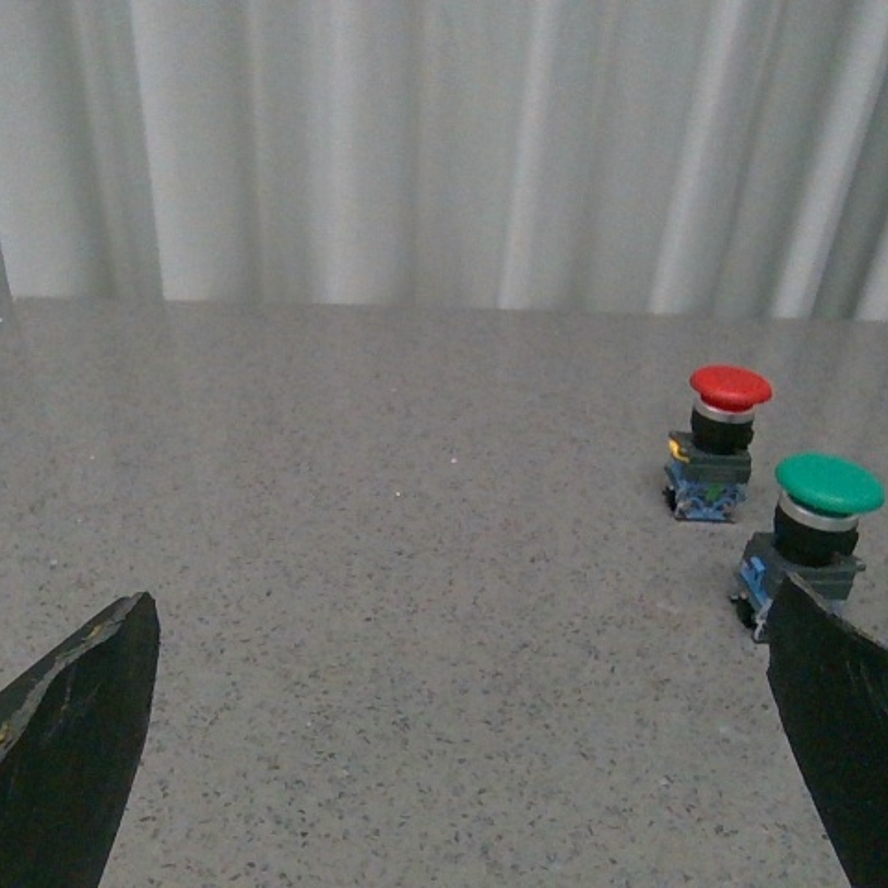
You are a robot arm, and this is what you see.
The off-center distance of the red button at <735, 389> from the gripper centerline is 15.9 cm right.
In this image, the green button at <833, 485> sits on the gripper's right.
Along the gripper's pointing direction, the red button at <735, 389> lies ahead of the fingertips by 24.0 cm.
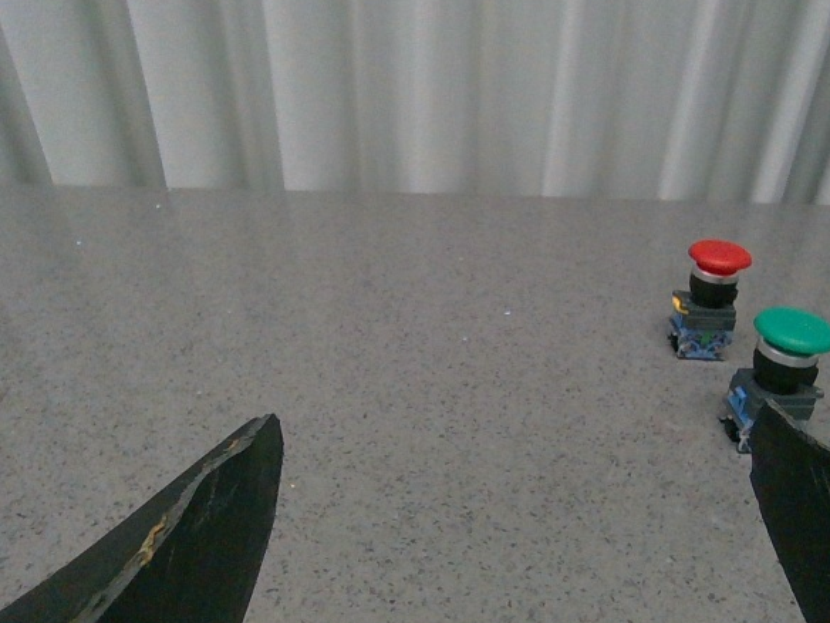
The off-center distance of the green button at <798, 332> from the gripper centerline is 15.9 cm right.
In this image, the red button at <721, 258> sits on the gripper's right.
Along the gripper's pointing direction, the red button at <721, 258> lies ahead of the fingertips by 24.0 cm.
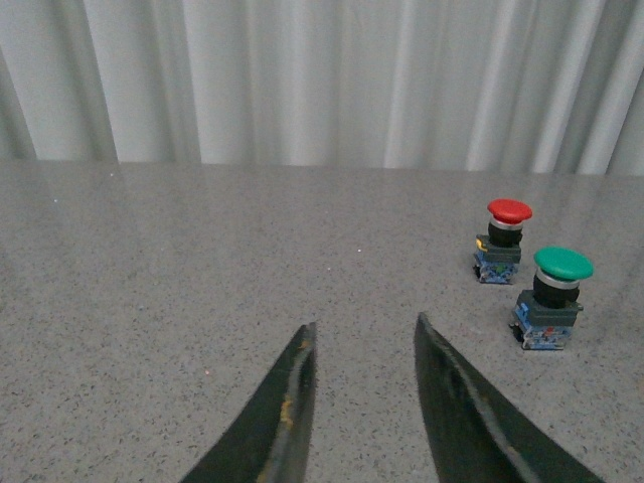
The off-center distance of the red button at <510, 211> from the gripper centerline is 15.6 cm right.
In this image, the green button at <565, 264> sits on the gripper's right.
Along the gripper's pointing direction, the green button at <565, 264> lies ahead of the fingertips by 15.3 cm.
